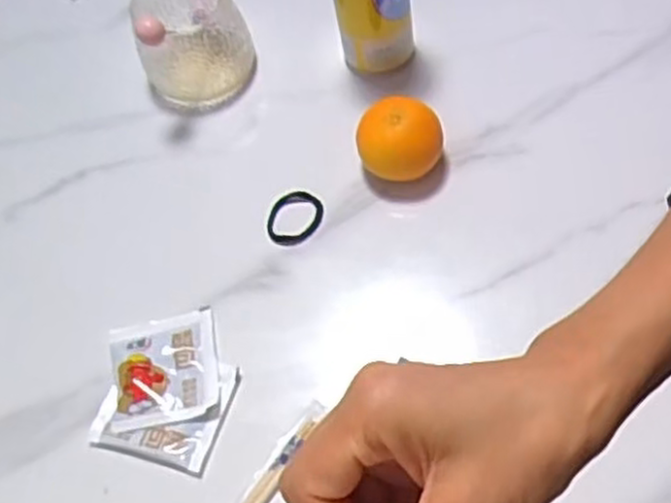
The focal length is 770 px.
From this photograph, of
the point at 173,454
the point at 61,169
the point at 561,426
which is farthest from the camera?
the point at 61,169

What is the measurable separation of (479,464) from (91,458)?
0.393m

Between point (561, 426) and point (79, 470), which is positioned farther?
point (79, 470)

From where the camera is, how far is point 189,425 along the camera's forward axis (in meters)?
0.549

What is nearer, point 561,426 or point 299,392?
point 561,426

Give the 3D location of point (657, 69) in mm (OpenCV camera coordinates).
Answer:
(293, -166, 670)

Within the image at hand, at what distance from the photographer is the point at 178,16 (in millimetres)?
741

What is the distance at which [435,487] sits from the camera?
0.242 meters

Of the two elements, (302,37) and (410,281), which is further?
(302,37)

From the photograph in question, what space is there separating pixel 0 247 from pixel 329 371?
311 mm

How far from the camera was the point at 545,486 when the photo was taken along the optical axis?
24.4 cm

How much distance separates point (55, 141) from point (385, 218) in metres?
0.316

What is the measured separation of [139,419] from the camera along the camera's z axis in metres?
0.556

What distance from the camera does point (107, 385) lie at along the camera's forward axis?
1.944ft

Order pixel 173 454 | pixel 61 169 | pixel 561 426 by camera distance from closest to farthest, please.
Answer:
pixel 561 426 → pixel 173 454 → pixel 61 169

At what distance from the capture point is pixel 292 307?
595 mm

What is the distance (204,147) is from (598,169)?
1.143 feet

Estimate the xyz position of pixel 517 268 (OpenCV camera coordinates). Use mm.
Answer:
(142, 13, 583)

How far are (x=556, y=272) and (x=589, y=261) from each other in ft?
0.089

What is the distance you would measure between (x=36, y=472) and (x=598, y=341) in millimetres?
439

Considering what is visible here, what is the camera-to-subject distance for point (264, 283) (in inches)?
23.98

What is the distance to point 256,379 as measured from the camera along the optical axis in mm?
568

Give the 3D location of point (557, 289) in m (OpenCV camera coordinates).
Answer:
(0.172, 0.030, 0.577)
